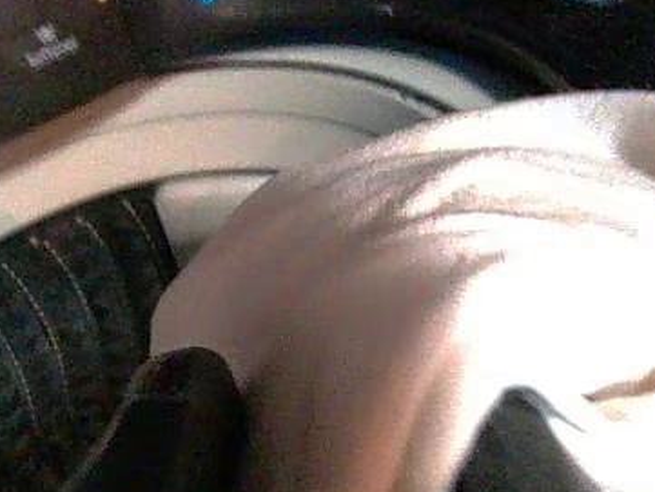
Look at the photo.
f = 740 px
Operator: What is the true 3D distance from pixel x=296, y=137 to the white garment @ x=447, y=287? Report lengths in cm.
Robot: approx. 44.9 centimetres
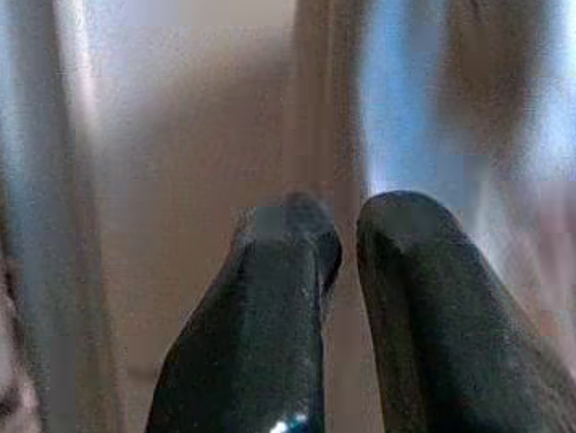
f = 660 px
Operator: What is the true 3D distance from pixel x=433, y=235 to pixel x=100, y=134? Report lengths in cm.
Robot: approx. 30.8 centimetres
